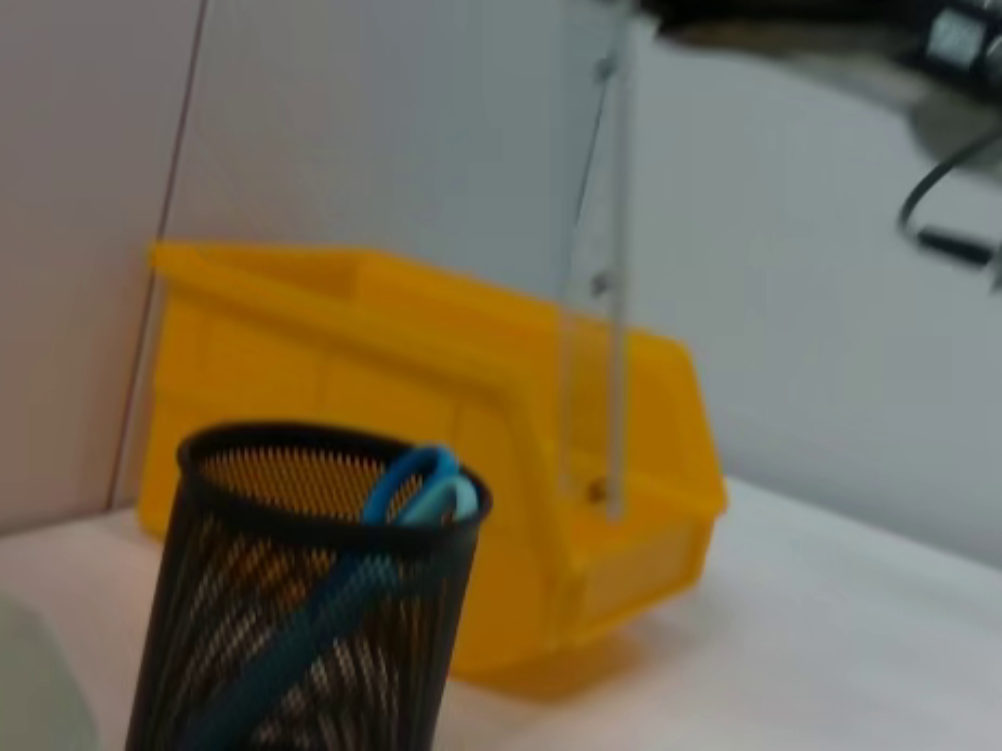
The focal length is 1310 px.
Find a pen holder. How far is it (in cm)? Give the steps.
Pixel: (312, 587)
Endpoints: (158, 575), (458, 629)
Span in the image = √((458 − 158)² + (629 − 575)²) = 305 px
True span ≈ 7.7 cm
Depth = focal length × true span / span in the image = 1310 × 7.7 / 305 = 33.1 cm
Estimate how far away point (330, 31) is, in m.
0.63
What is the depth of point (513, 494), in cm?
45.8
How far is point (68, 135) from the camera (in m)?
0.51
